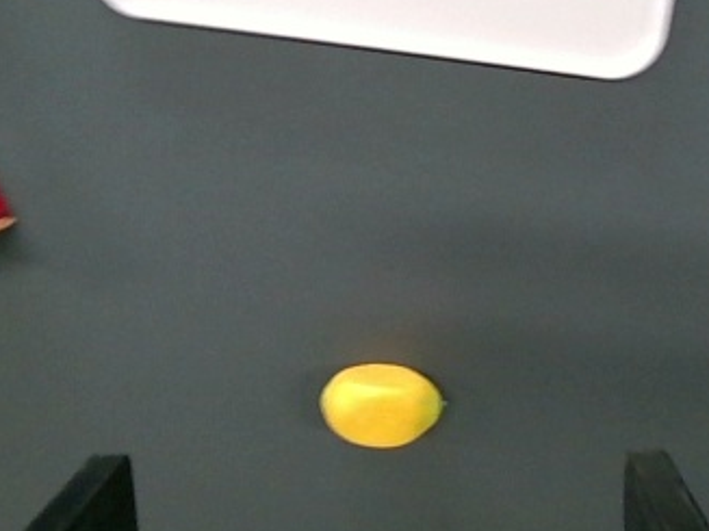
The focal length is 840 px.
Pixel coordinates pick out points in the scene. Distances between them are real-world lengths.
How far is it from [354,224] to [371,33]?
133 millimetres

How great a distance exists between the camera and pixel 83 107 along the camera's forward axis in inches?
23.22

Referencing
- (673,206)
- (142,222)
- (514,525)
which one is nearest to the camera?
(673,206)

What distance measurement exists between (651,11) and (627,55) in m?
0.032

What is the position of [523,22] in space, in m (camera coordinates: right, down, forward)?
(0.112, -0.161, 0.539)

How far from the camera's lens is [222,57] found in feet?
1.864

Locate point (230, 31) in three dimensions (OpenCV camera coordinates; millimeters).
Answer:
(-82, -157, 562)

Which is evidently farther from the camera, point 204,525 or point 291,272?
point 204,525

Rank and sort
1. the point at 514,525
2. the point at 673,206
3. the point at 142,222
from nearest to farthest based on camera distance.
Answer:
the point at 673,206 → the point at 142,222 → the point at 514,525

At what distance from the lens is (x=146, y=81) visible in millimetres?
579

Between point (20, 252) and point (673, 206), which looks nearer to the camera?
point (673, 206)

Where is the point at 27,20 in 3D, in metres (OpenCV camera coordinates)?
(-0.219, -0.166, 0.574)

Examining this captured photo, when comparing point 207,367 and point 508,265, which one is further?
point 207,367

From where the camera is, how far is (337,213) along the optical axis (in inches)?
23.43

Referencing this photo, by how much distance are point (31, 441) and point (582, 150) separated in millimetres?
466

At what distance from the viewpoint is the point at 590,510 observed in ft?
2.136

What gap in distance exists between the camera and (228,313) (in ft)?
2.061

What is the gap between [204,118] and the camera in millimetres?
583

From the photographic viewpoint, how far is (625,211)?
57.3 cm

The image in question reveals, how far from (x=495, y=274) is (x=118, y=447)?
1.040ft

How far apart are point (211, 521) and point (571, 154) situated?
0.395 metres

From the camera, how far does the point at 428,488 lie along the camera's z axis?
25.92 inches

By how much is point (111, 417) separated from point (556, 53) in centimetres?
42.3
